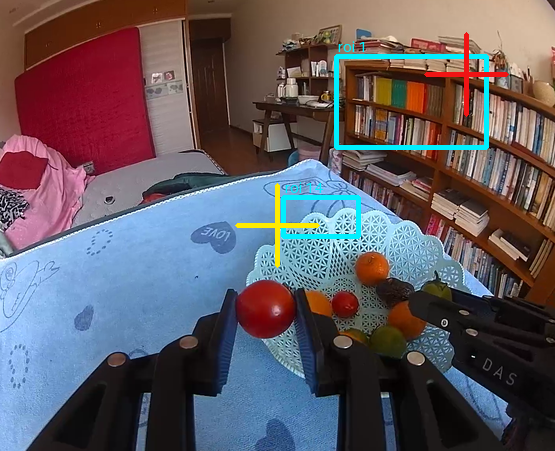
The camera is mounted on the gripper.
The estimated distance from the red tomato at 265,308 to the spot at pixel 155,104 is 330.3 cm.
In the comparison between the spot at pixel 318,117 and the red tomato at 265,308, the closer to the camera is the red tomato at 265,308.
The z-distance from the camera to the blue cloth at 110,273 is 27.1 cm.
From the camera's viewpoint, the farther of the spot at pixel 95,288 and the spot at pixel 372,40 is the spot at pixel 372,40.
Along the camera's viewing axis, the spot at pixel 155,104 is 255.4 cm out.
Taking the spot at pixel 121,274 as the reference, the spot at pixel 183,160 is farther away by 153.4 cm.
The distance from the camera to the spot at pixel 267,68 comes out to 292.1 cm.
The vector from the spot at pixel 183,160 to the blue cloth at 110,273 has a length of 172.8 cm.
